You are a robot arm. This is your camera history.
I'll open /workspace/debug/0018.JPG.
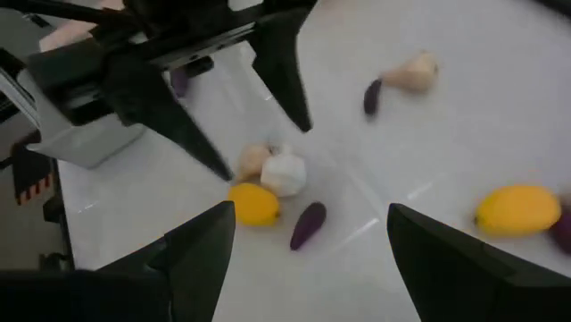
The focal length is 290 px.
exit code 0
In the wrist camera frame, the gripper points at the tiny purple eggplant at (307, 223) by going down.
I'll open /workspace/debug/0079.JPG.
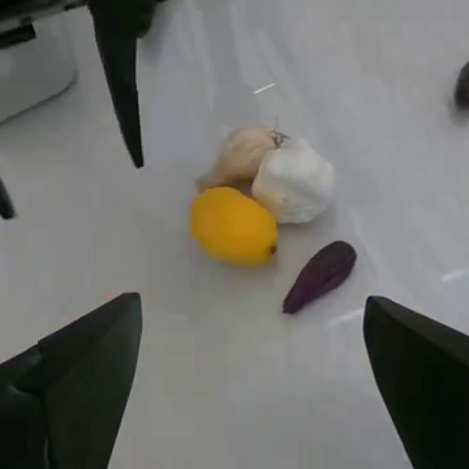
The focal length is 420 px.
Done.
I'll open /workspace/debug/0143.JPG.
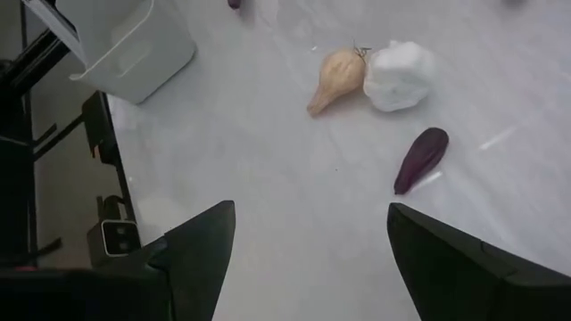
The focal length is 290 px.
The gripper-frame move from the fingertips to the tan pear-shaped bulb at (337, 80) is 34 millimetres right, 34 millimetres up and 169 millimetres forward.
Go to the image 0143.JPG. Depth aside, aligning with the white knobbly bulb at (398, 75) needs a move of 75 millimetres right and 41 millimetres up.
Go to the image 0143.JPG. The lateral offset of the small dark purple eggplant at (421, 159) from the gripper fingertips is 94 millimetres right.
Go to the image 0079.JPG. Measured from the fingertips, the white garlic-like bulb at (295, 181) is 176 millimetres away.
